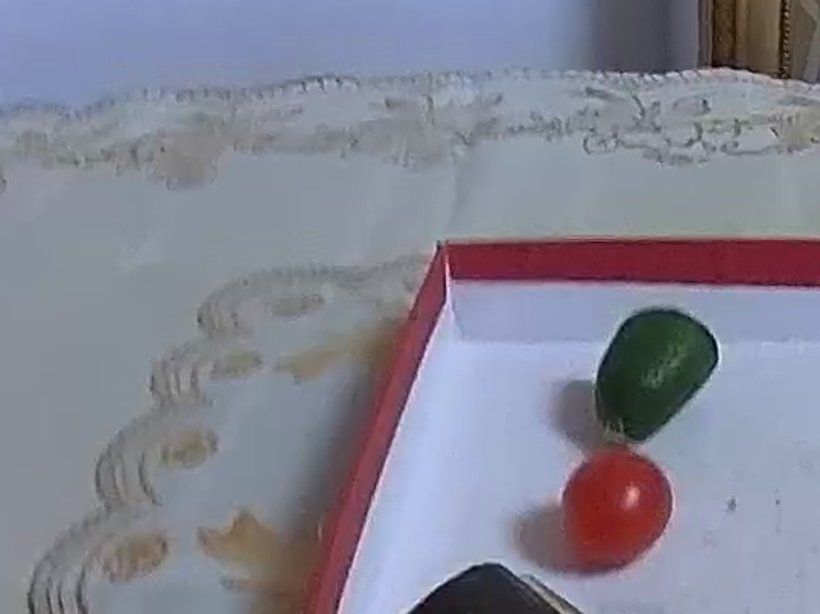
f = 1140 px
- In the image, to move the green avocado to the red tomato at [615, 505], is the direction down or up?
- Down
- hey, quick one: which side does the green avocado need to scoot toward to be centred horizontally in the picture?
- Left
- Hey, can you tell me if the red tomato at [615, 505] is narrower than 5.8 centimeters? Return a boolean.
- True
